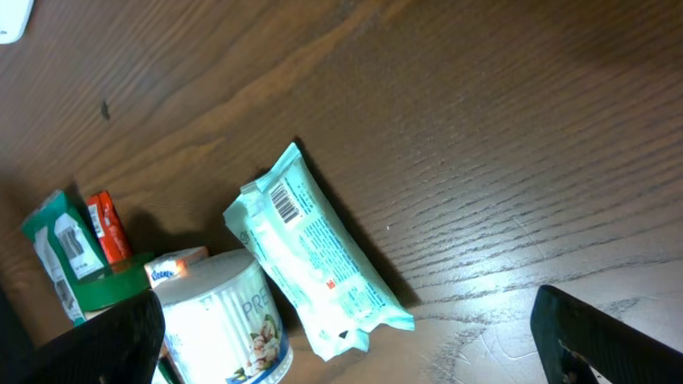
- How far do you reckon the surface at (88, 308) is from the surface at (568, 133)? In m, please.
- About 0.361 meters.
- Estimate the true distance between the surface at (543, 237) and the surface at (327, 147). In m, please.
- About 0.129 meters.
- Of the surface at (440, 254) and the surface at (568, 133), which sits deeper in the scene?
- The surface at (440, 254).
- What is the depth value of the surface at (505, 15)? In m, please.
- About 0.166 meters.
- Estimate the distance from the camera to the surface at (543, 237). In m, please.
- About 0.186 meters.
- What's the depth to the surface at (552, 291)? In m, please.
- About 0.090 meters.
- If you measured straight from the surface at (505, 15) to the surface at (440, 254) with a ruler, what would you get? In m, please.
- About 0.128 meters.
- How far away from the viewer does the surface at (327, 147) sit? In m, please.
- About 0.227 meters.
